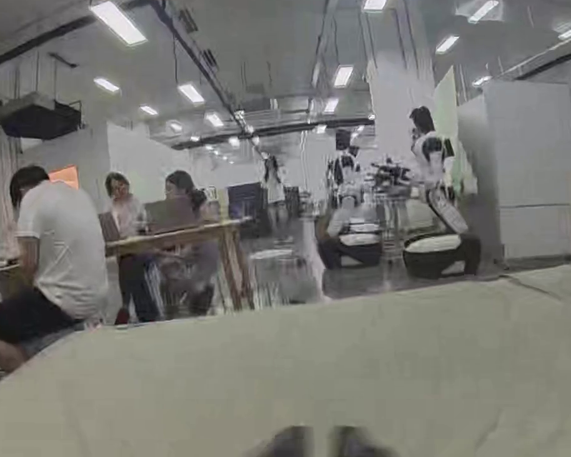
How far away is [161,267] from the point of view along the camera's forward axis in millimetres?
2683

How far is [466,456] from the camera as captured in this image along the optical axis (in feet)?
1.111

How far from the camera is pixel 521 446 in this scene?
1.064ft

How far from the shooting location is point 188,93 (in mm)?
7311

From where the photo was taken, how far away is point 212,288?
2604mm

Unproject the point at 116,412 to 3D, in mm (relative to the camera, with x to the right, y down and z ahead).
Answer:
(-332, 337, 571)

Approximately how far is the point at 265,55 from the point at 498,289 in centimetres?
851.9

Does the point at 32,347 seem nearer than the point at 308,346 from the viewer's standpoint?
No

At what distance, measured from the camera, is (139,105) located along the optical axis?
26.020 feet

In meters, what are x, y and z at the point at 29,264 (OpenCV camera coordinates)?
(-1.130, 0.114, 1.310)

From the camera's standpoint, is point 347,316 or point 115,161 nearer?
point 347,316

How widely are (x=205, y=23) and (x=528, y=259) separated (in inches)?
287.17

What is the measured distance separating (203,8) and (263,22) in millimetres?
1360

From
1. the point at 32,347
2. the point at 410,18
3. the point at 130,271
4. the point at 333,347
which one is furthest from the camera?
the point at 410,18

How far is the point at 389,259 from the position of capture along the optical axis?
3.869m

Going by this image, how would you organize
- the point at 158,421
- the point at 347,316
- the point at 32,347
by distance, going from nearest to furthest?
the point at 158,421 → the point at 347,316 → the point at 32,347

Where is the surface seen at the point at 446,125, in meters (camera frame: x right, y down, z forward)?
(1.772, -1.206, 3.643)

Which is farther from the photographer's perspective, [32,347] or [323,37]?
[323,37]

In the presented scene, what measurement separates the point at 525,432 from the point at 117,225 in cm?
246.2

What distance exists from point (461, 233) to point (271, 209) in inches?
220.37

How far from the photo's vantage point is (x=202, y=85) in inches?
299.73

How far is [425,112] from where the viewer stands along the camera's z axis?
2.985 metres

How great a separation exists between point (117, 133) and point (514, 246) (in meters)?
7.296
